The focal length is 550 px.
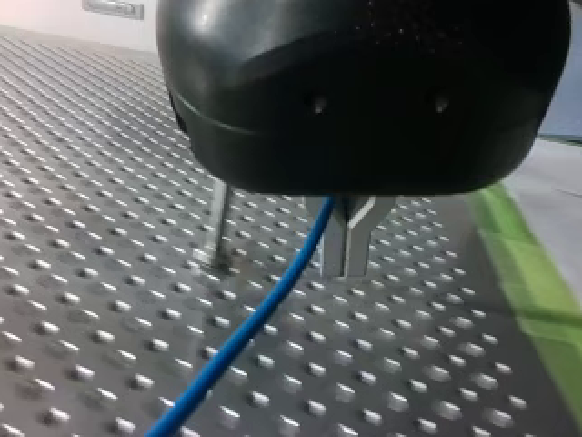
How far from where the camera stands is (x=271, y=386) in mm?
195

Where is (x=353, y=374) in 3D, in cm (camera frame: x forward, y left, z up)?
(20.9, -2.4, -6.0)

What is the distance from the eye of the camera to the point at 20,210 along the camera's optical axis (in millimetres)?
279

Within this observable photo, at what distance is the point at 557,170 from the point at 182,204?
16.00 inches

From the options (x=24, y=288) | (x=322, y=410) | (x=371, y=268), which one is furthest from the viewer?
(x=371, y=268)

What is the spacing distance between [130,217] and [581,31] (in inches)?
37.69

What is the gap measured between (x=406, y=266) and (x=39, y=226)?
0.19 meters

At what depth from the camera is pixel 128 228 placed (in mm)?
281

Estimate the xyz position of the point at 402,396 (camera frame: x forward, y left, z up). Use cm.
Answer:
(20.3, -4.2, -6.6)

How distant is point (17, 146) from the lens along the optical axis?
13.73 inches

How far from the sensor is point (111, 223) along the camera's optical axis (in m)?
0.28

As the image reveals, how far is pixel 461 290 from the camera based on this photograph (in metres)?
0.29

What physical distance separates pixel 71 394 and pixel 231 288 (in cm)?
8.7

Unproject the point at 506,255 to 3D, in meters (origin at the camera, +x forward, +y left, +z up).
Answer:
(0.333, -0.131, -0.023)

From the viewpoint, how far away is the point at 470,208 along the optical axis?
39.5 cm

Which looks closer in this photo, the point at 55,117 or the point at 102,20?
the point at 55,117

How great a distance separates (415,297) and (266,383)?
0.336 feet

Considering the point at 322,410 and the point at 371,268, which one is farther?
the point at 371,268

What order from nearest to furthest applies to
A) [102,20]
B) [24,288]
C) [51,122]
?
1. [24,288]
2. [51,122]
3. [102,20]

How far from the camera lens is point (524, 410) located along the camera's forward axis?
208mm

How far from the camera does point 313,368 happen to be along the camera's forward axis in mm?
210

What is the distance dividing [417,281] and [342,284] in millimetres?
44

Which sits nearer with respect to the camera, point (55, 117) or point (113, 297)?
point (113, 297)
